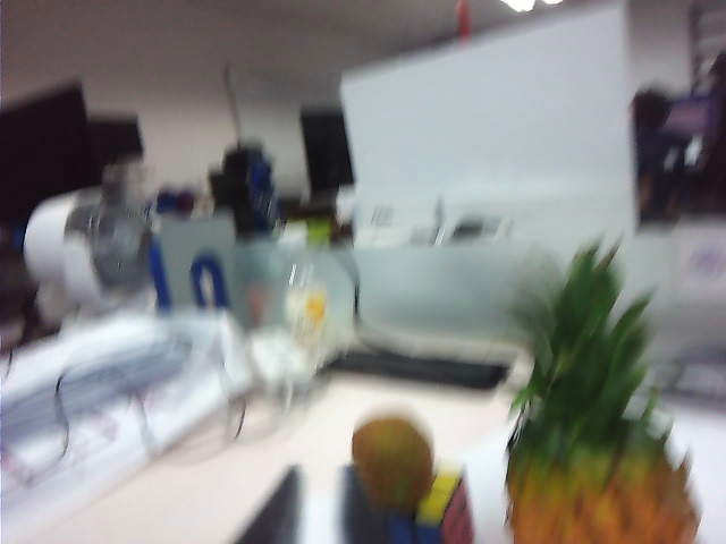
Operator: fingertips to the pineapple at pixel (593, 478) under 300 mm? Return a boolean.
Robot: True
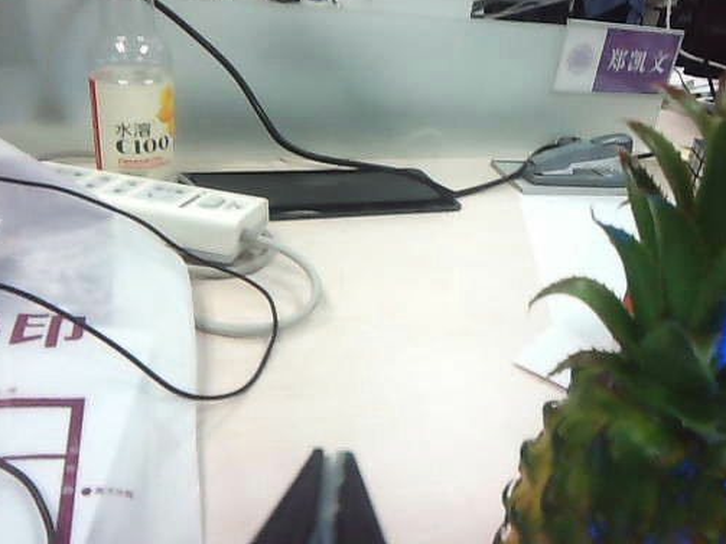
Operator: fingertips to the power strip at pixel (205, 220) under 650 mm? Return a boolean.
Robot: True
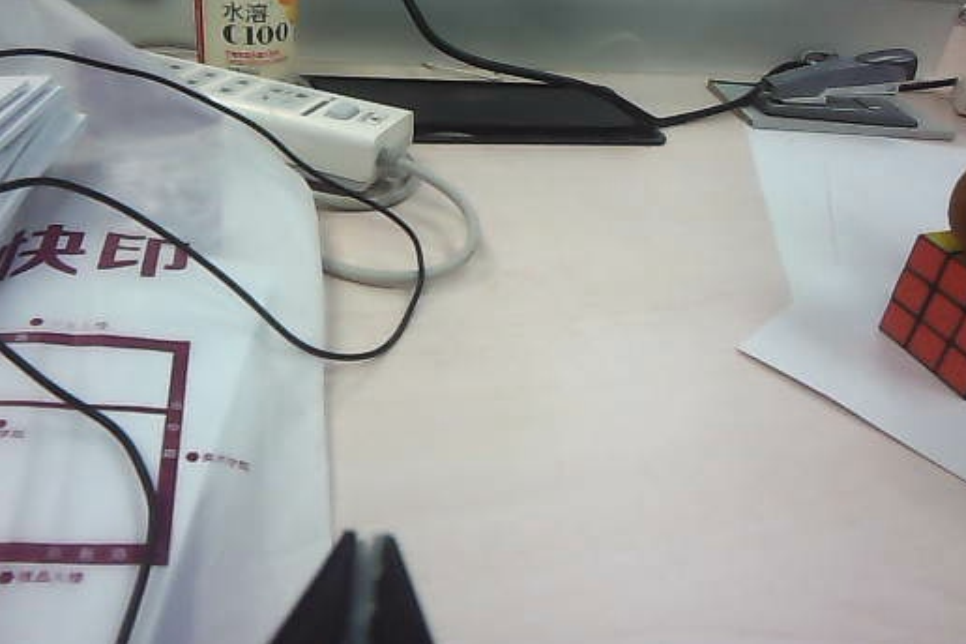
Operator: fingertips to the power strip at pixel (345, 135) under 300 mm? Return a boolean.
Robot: False
